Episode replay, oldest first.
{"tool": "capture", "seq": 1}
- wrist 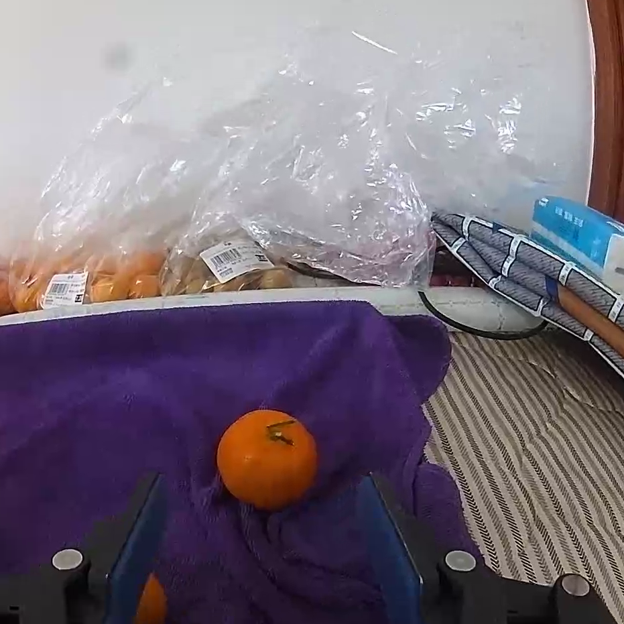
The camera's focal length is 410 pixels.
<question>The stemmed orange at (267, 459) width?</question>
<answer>4.3 cm</answer>
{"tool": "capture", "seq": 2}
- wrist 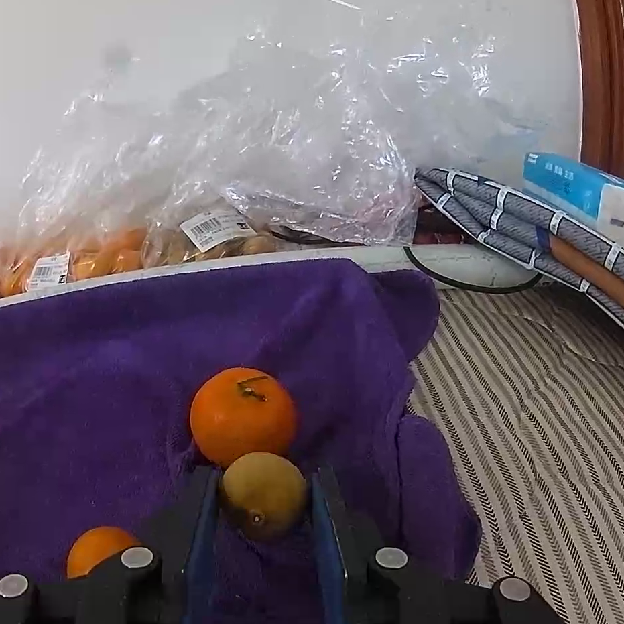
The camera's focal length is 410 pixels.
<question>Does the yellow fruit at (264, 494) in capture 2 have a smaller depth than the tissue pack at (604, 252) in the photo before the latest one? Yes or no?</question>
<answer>yes</answer>
